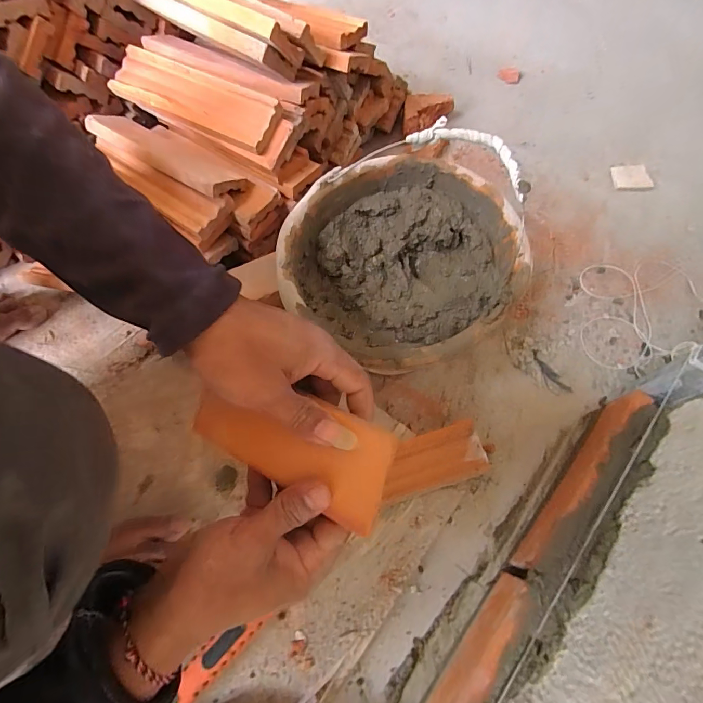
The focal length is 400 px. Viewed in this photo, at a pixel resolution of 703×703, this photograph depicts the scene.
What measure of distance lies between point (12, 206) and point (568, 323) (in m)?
0.591

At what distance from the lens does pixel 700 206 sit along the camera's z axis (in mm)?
631

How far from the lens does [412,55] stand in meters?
0.805

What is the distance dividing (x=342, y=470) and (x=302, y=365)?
0.070m

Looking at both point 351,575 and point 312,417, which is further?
point 351,575

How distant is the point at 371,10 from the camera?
0.887 meters

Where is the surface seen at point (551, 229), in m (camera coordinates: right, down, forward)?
(0.306, -0.187, 0.617)

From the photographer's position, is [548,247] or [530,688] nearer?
[530,688]

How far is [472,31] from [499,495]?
34.10 inches

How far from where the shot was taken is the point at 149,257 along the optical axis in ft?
0.673

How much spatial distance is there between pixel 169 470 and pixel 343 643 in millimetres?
263

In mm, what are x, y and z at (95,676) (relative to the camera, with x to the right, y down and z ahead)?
(-134, 171, 210)

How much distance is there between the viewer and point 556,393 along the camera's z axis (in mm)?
514

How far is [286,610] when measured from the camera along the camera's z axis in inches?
16.28

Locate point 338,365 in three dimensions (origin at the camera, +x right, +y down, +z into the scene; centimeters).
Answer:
(-0.8, 0.9, 25.4)

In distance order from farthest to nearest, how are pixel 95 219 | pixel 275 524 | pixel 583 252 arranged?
pixel 583 252
pixel 275 524
pixel 95 219

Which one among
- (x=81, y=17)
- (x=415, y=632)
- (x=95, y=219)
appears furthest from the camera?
(x=81, y=17)

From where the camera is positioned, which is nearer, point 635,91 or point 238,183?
point 238,183

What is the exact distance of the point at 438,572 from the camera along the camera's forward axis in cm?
43.3

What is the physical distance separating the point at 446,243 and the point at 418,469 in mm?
252

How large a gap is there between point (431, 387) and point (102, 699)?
0.410 metres

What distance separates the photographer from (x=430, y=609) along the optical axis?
42.0cm

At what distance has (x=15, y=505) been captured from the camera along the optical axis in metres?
0.132
